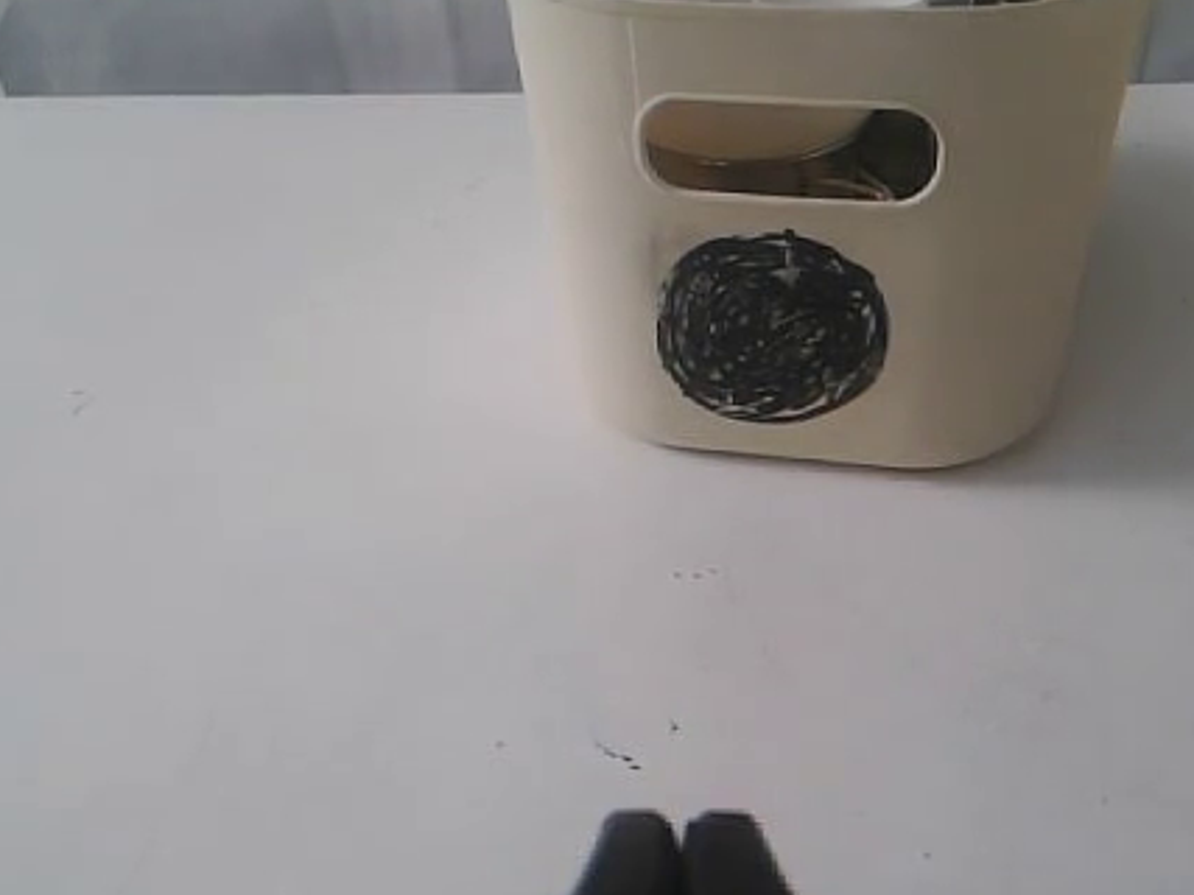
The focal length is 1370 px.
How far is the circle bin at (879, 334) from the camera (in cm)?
37.6
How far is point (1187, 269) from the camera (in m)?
0.518
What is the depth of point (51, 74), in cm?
77.2
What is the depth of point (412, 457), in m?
0.441
